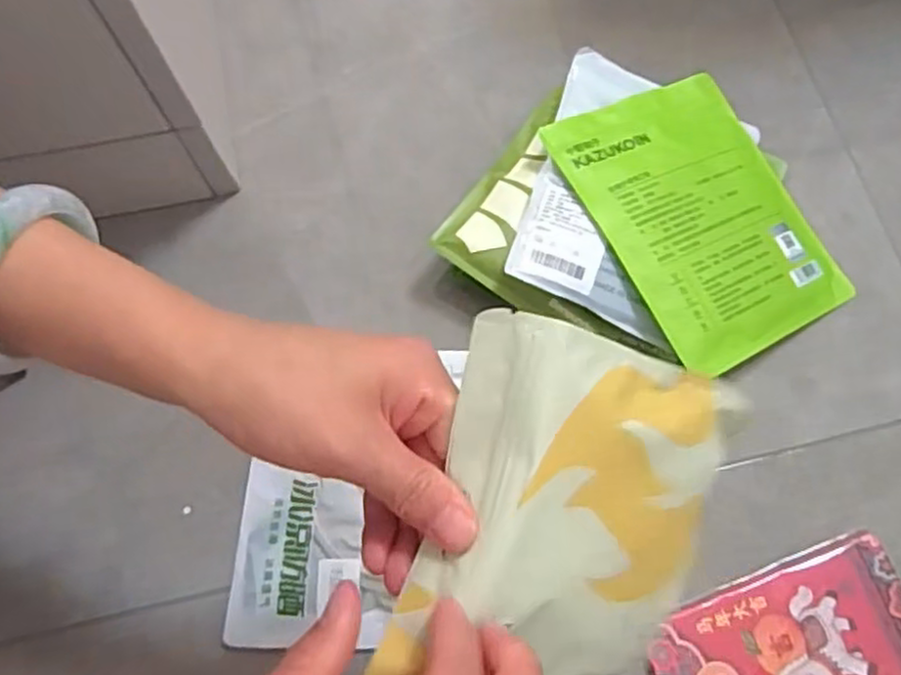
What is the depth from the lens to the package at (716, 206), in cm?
52.9
